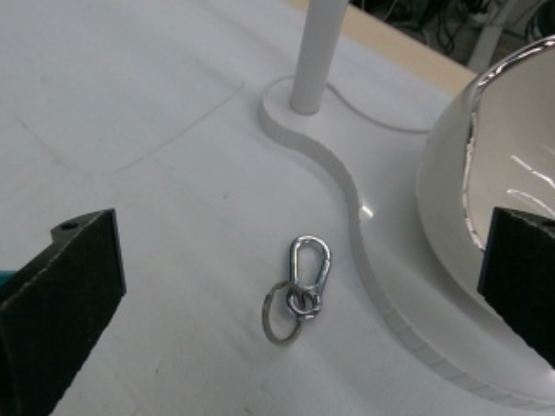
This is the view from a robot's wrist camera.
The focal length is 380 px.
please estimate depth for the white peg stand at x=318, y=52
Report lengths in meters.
0.217 meters.

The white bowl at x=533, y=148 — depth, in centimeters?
19.7 centimeters.

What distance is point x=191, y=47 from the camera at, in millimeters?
285 millimeters.

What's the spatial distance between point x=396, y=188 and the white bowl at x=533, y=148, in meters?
0.069 meters.

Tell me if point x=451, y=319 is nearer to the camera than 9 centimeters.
No.

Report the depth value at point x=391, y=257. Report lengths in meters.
0.200 meters.

